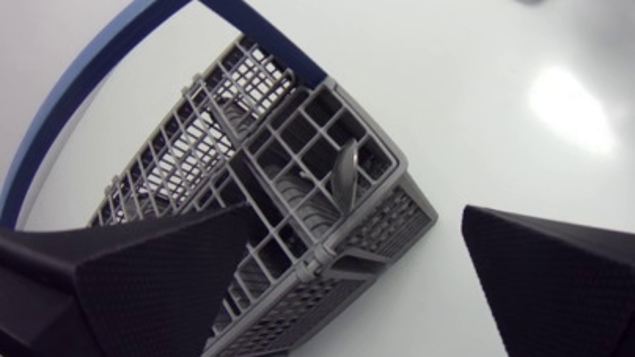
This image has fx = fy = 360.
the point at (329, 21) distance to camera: 0.352 m
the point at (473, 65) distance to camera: 0.262 m
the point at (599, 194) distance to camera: 0.190 m
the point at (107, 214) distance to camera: 0.241 m
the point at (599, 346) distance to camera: 0.043 m
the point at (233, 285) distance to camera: 0.176 m
